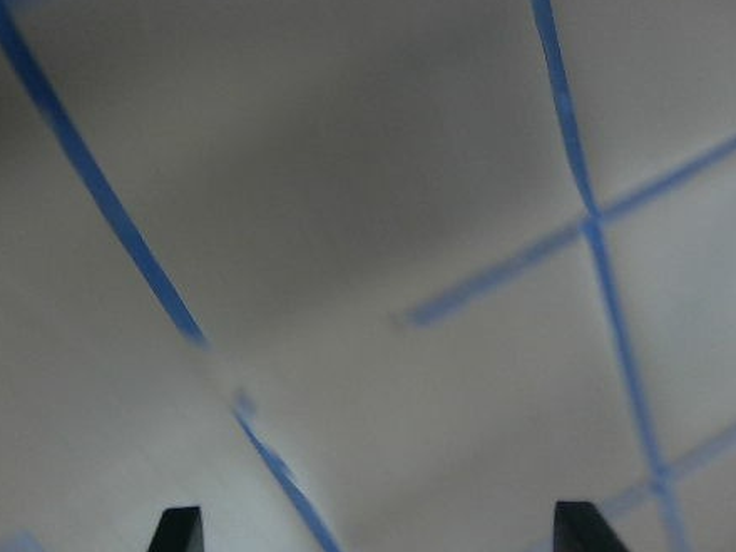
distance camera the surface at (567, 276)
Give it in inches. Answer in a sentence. The camera is separated from the surface at (567, 276) by 17.2 inches.
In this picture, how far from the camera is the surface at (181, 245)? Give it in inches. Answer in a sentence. Along the camera's viewing axis, the surface at (181, 245) is 14.4 inches out.
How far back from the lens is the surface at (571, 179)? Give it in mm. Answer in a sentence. In this image, the depth of the surface at (571, 179) is roughly 414 millimetres.
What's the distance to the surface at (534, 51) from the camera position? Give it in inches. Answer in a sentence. The camera is separated from the surface at (534, 51) by 14.9 inches.
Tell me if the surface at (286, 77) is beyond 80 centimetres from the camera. nope
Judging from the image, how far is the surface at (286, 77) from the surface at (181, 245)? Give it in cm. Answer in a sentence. In the real scene, the surface at (286, 77) and the surface at (181, 245) are separated by 9.4 centimetres, point to point.
